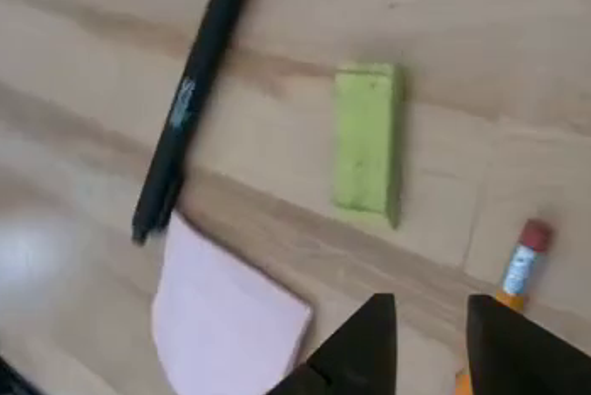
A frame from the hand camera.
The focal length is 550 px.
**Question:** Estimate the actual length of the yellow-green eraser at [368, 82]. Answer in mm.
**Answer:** Around 47 mm.

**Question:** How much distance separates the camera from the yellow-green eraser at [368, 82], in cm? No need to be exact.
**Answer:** Around 16 cm.

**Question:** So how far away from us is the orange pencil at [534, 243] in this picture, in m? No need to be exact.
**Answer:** Around 0.15 m.

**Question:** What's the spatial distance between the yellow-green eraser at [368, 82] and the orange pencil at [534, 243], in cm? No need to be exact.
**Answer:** Around 7 cm.

